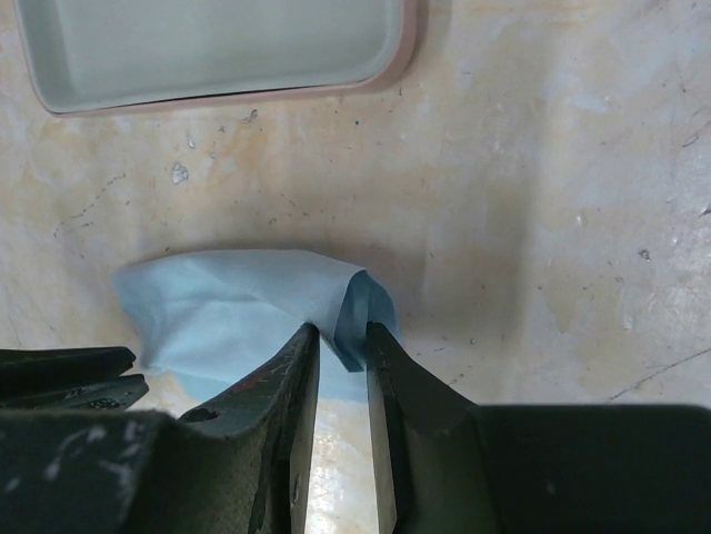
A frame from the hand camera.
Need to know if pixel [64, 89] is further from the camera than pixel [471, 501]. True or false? true
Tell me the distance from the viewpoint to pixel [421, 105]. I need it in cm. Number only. 13
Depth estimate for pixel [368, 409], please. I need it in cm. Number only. 16
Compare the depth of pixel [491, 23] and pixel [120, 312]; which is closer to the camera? pixel [491, 23]
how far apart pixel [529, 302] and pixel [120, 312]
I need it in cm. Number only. 19
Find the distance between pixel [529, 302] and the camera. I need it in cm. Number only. 13
